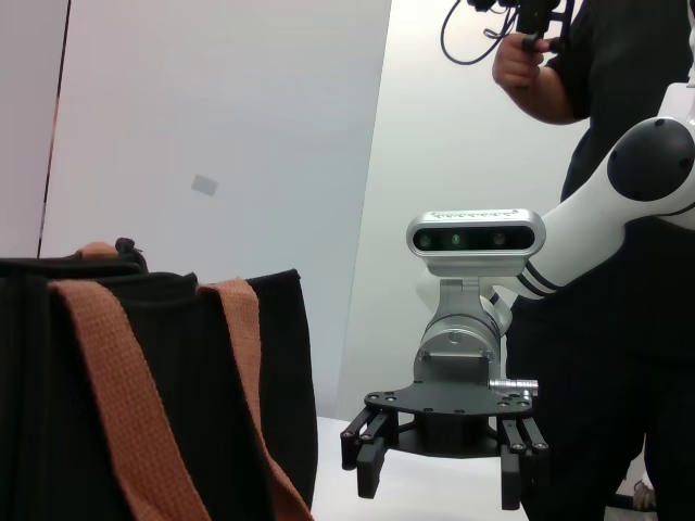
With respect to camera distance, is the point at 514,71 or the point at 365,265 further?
the point at 365,265

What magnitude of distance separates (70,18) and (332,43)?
0.35 metres

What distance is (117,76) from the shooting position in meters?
0.86

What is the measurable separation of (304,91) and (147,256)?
0.30m

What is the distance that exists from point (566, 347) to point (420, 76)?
1.19 metres

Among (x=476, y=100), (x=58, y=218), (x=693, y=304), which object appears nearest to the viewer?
(x=693, y=304)

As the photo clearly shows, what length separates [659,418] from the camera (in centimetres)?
83.7

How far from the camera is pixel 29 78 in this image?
0.81 metres

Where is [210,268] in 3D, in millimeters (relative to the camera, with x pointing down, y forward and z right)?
(7, 864, -170)

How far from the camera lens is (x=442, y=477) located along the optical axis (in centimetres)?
68.4

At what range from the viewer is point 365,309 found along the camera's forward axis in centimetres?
195.4

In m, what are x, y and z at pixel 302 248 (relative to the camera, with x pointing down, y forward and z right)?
(-0.020, 0.852, -0.049)

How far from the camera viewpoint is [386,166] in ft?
6.27

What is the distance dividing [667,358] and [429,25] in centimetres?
134.0

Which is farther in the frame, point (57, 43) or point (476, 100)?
point (476, 100)

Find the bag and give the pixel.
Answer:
(162, 402)

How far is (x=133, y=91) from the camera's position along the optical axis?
86.3cm

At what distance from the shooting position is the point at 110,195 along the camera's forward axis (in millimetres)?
872
